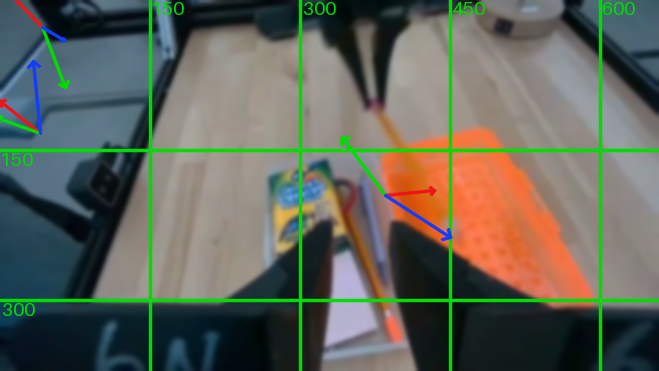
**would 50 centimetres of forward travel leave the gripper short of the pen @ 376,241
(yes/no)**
no

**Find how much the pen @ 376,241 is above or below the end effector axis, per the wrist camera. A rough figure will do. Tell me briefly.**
Go 13 centimetres down.

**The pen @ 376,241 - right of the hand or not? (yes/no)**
yes

